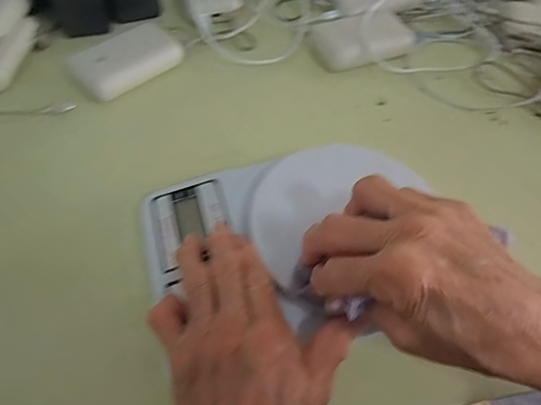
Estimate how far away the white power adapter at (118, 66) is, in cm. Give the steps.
Edges: (79, 83), (173, 36)
Actual span ≈ 10.6 cm
Span in the image = √((173 - 79)² + (83 - 36)²) = 105 px
Focal length ≈ 430 px
Depth = focal length × actual span / span in the image = 430 × 10.6 / 105 = 43.4 cm
